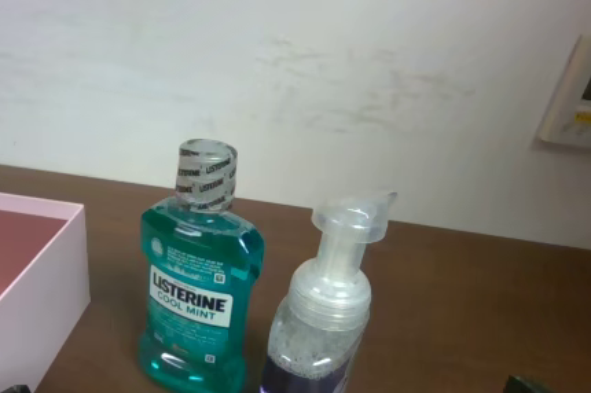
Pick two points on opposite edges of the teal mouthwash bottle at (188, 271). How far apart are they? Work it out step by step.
Real size: about 6.8 cm
Opposite edges: (149, 270), (259, 273)
Size in pixels = sqrt((259 - 149)^2 + (273 - 270)^2) = 110 px
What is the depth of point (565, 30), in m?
0.501
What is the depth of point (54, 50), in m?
0.548
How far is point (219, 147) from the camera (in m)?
0.238
